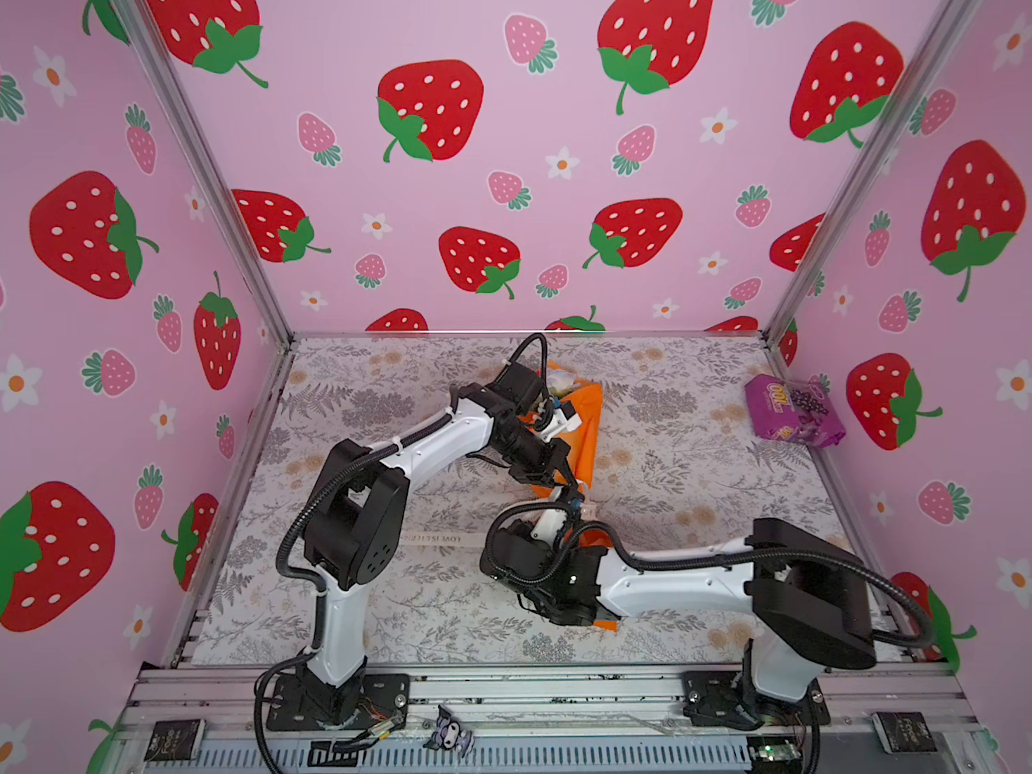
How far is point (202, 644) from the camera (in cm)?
81.2
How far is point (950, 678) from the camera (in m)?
0.79
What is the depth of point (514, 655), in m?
0.80
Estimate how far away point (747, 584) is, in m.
0.46
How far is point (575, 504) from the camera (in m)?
0.74
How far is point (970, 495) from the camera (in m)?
0.75
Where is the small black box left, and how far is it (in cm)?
(170, 739), 70.6 cm
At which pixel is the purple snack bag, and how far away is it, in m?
(792, 411), 1.021 m
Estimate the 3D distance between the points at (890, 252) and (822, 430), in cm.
34.8
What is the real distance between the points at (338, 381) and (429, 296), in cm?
28.3
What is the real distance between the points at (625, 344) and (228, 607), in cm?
95.5
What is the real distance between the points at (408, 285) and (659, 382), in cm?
61.2
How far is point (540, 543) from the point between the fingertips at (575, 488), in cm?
14.4
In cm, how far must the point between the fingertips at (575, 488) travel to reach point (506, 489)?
17.6
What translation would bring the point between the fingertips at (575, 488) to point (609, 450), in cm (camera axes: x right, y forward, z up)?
9.6, 18.9, 3.7
